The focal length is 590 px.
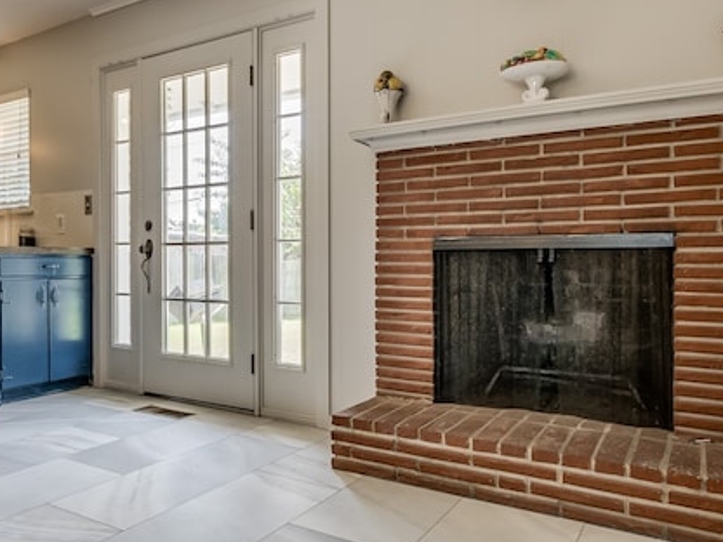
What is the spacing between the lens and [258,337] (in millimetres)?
3112

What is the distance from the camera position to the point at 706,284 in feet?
6.58

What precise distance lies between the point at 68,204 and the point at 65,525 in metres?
2.74

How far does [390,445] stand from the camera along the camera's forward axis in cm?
221

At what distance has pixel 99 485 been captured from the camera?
7.07 ft

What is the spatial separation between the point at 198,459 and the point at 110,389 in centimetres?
161

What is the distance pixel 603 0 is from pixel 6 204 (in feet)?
14.2

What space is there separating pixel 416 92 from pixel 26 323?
8.59 ft

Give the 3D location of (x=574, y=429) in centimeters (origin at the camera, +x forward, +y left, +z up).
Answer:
(211, -76, -57)

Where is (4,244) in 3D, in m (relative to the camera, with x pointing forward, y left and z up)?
(4.54, 2.74, 0.21)

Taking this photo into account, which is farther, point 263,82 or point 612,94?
point 263,82

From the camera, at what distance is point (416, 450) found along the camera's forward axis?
215 centimetres

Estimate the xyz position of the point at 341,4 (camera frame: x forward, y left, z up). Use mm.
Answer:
(2812, 96, 1288)

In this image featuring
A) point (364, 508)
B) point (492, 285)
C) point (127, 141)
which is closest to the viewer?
point (364, 508)

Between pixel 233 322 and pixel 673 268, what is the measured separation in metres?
2.13

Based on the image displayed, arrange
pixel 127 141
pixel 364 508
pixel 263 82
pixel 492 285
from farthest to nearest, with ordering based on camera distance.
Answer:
pixel 127 141 > pixel 263 82 > pixel 492 285 > pixel 364 508

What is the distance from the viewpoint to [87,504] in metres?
1.99

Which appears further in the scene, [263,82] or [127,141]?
[127,141]

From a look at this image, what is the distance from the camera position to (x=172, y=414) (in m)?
3.16

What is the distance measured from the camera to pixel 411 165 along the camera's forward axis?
258cm

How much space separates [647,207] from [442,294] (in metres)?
0.88

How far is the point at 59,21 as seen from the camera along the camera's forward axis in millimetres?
3992
